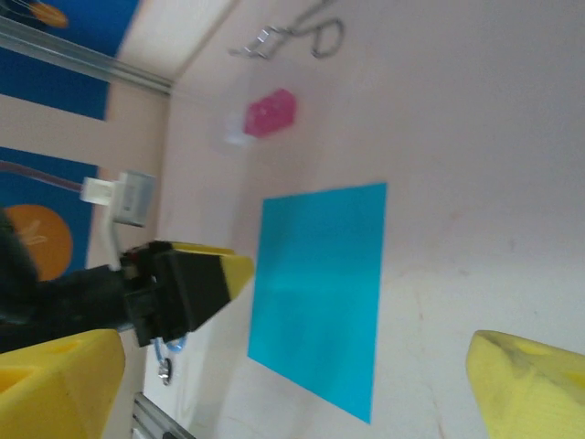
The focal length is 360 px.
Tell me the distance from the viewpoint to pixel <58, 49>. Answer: Approximately 0.762 m.
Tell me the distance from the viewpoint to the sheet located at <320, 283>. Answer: Approximately 0.353 m.
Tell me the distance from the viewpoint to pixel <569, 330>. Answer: Approximately 0.189 m.
